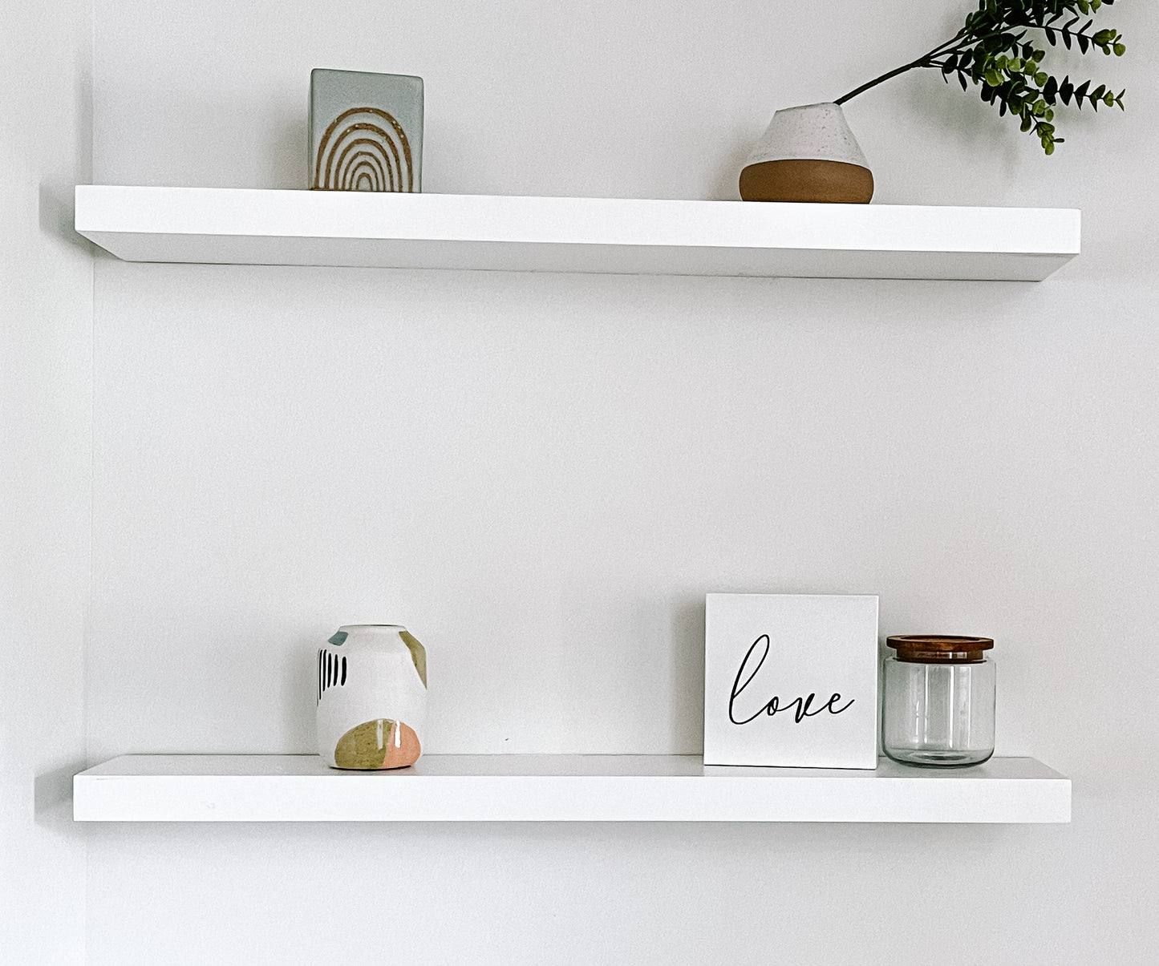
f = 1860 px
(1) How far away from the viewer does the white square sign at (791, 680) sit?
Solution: Roughly 7.0 feet
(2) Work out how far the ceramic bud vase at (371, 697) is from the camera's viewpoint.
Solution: Roughly 6.7 feet
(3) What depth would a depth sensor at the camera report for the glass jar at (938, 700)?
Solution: Roughly 7.0 feet
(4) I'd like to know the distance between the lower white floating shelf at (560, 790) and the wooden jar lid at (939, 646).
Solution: Roughly 1.5 feet
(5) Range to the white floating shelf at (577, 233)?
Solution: Roughly 6.7 feet
